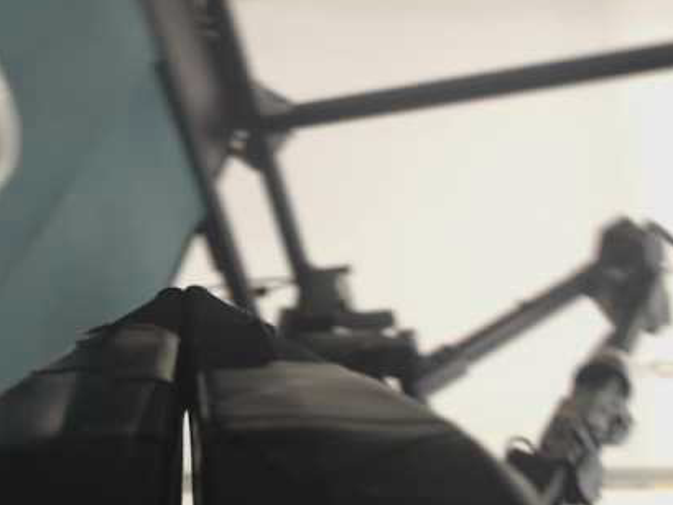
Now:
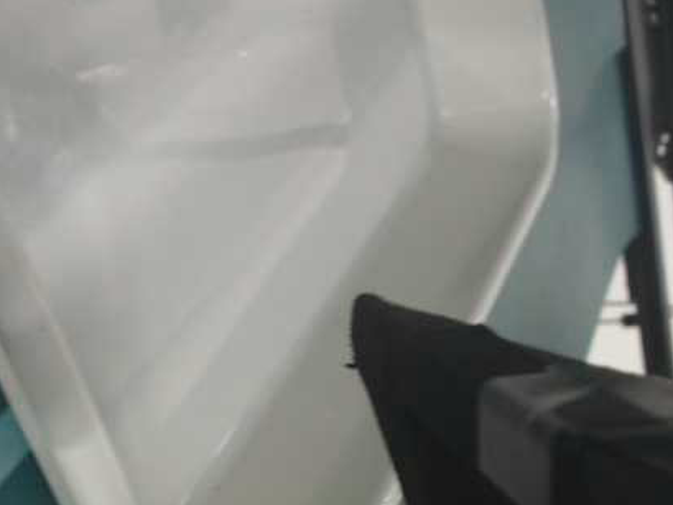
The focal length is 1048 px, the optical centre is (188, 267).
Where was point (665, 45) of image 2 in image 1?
[224, 55]
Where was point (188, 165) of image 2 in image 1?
out of view
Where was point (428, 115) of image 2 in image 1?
out of view
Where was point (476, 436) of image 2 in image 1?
on the gripper
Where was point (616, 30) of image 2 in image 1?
[149, 46]
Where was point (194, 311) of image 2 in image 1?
out of view
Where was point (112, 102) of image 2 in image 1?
out of view
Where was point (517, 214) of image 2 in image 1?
out of view
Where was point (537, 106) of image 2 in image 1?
out of view
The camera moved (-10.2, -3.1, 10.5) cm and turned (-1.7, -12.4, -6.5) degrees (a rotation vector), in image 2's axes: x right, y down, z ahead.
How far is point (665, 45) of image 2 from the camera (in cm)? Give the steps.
Match in image 1: (224, 55)
Lens distortion: small
Corrected for the turn = (224, 55) rotated by (1.7, 12.4, 6.5) degrees = (484, 33)
Shift in x = 484 - 665 = -181 px
Pixels from centre = 484 - 188 = 296 px
Depth = (focal length · move right - pixels from centre · move ahead) / shift = (1048 · (-10.2) - 296 · 10.5) / (-181) = (-10689.6 - 3108) / (-181) = -13797.6 / (-181) = 76.2 cm
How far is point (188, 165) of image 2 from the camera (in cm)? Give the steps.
Match in image 1: out of view, so can't triangulate
Depth by eye ≈ 24.9 cm
